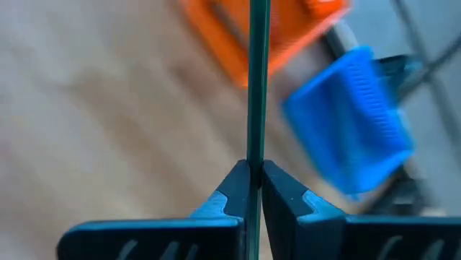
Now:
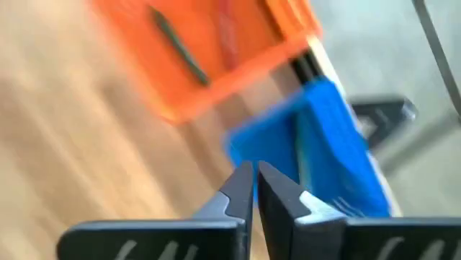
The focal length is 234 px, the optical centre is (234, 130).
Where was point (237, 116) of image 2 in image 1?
[284, 86]
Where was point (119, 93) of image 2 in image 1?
[191, 74]
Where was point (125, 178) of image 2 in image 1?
[202, 146]
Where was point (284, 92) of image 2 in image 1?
[318, 63]
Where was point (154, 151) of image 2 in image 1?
[223, 121]
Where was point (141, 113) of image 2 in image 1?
[210, 89]
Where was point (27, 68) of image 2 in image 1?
[116, 58]
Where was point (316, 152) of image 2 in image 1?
[346, 111]
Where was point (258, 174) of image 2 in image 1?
on the gripper
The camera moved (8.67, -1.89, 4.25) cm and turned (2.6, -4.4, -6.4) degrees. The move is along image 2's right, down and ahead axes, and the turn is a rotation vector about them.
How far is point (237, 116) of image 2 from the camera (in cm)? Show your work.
Same point in image 1: (284, 86)
Lens distortion: small
Corrected for the turn = (284, 86) rotated by (-2.6, 4.4, 6.4) degrees = (307, 103)
Disparity in x = 307 - 237 = 70 px
Pixels from centre = 307 - 234 = 73 px
Depth = (focal length * move right - pixels from centre * move ahead) / disparity = (234 * 8.67 - 73 * 4.25) / 70 = (2028.78 - 310.25) / 70 = 1718.53 / 70 = 24.6 cm
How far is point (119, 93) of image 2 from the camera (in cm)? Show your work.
Same point in image 1: (191, 74)
Lens distortion: small
Corrected for the turn = (191, 74) rotated by (-2.6, 4.4, 6.4) degrees = (215, 82)
Disparity in x = 215 - 119 = 96 px
Pixels from centre = 215 - 234 = -19 px
Depth = (focal length * move right - pixels from centre * move ahead) / disparity = (234 * 8.67 - (-19) * 4.25) / 96 = (2028.78 - (-80.75)) / 96 = 2109.53 / 96 = 22.0 cm
